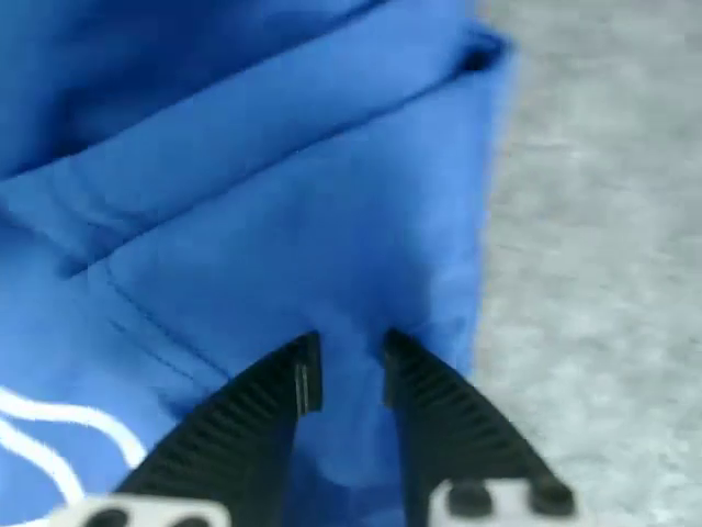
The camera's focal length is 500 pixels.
Between the point at (196, 197) and the point at (76, 371), the greater distance from the camera belongs to the point at (76, 371).
In the comparison between the point at (272, 247) and the point at (58, 459), the closer to the camera is the point at (272, 247).
Relative to the camera, the point at (146, 290) sits at a depth of 14.1 centimeters.
Of the point at (441, 154) and the point at (248, 490), the one with the larger depth is the point at (441, 154).
distance from the point at (76, 371) to the point at (58, 459) is roughly 3.1 centimeters
